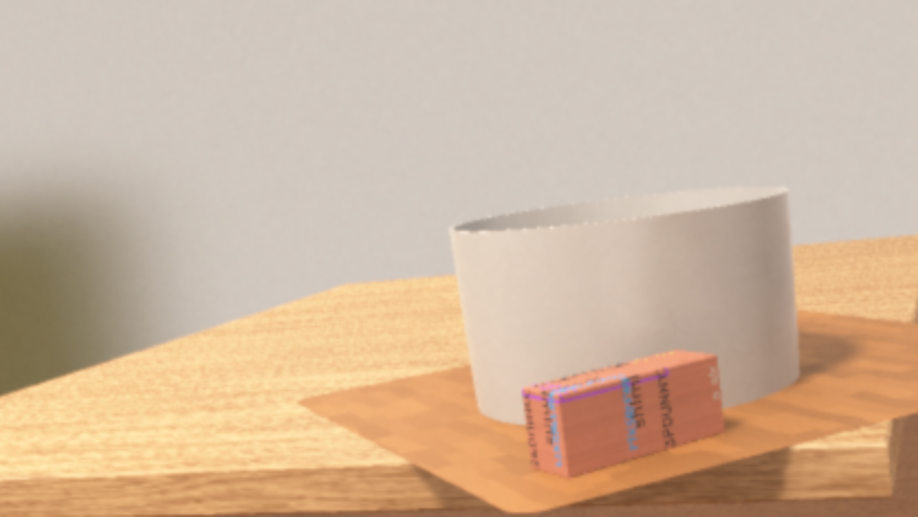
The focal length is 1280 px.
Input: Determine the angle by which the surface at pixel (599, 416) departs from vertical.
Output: 0°
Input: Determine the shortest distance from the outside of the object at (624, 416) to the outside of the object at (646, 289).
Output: 19 millimetres
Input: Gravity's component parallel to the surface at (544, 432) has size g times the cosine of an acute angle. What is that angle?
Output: 0°
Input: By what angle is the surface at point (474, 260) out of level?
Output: 89°
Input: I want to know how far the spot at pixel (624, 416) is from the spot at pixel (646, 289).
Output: 99 millimetres
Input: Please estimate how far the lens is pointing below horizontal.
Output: 5°
